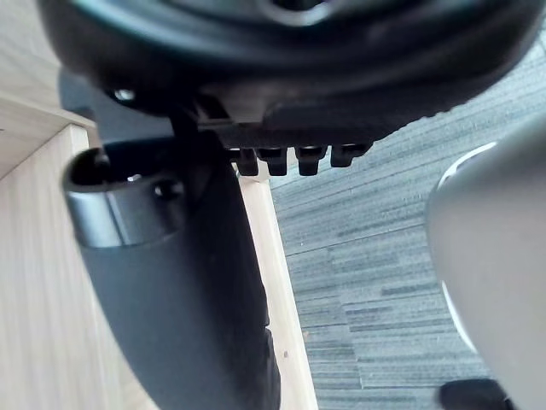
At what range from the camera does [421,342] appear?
20.31 inches

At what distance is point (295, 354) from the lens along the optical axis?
1.927ft

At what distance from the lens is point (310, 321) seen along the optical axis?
0.618m

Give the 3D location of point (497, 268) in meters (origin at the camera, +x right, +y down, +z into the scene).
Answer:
(0.112, 0.031, 0.132)

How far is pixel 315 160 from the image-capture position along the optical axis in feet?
0.359

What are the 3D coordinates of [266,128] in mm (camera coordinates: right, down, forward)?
(-3, -19, 63)

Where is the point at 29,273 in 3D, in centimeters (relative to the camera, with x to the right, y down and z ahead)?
(-29.5, 7.8, 29.9)

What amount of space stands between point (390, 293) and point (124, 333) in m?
0.580

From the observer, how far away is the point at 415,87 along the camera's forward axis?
4.7 cm

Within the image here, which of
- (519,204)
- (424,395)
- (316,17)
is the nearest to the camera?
(316,17)

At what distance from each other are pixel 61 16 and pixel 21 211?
0.397 meters

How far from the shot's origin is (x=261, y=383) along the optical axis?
3.07 inches

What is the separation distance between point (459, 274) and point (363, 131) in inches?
5.57

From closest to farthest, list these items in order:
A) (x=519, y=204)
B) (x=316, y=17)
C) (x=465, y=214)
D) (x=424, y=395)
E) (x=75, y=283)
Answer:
(x=316, y=17), (x=519, y=204), (x=465, y=214), (x=75, y=283), (x=424, y=395)

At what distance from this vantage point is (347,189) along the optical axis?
1.937ft

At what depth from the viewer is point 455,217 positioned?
0.158 metres

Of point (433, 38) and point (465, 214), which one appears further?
point (465, 214)

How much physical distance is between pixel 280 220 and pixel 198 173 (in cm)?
61.1

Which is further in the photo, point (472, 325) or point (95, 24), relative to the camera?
point (472, 325)

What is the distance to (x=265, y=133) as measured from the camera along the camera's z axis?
67 mm

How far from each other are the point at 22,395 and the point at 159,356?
16.94 inches

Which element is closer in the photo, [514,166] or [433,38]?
[433,38]

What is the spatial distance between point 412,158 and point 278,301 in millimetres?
429
